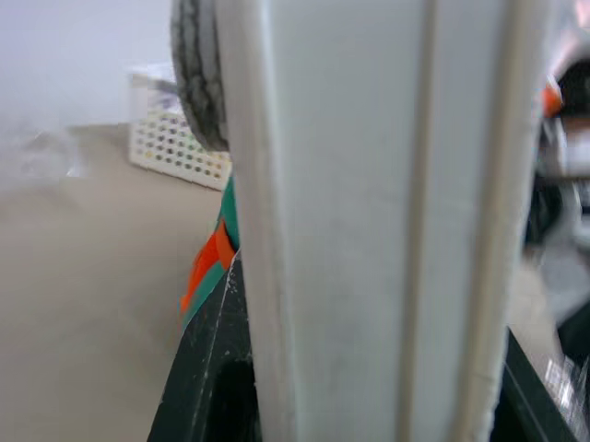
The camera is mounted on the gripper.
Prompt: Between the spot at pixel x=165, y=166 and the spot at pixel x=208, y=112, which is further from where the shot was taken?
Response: Depth comparison of the spot at pixel x=208, y=112 and the spot at pixel x=165, y=166: the farther is the spot at pixel x=165, y=166.

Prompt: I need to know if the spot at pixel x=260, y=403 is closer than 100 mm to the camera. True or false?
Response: true

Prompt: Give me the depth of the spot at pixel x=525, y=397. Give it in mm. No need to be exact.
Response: The spot at pixel x=525, y=397 sits 63 mm from the camera.

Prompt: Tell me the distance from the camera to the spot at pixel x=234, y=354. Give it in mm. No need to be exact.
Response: Along the camera's viewing axis, the spot at pixel x=234, y=354 is 61 mm out.

